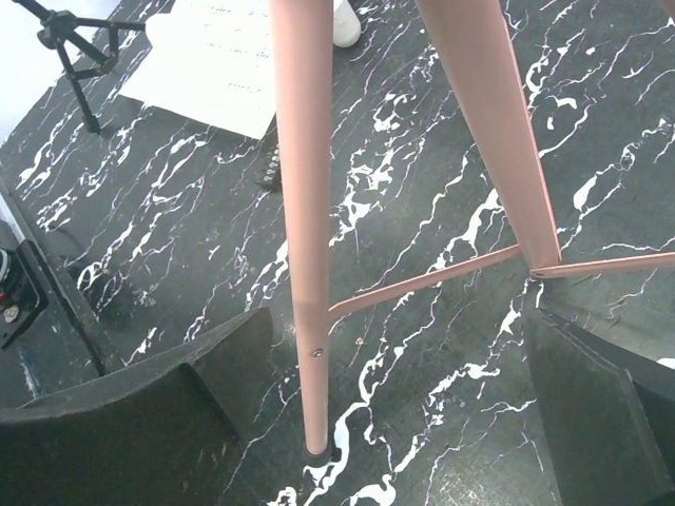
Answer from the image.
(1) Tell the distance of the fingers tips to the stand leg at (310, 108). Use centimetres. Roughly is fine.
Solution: 7
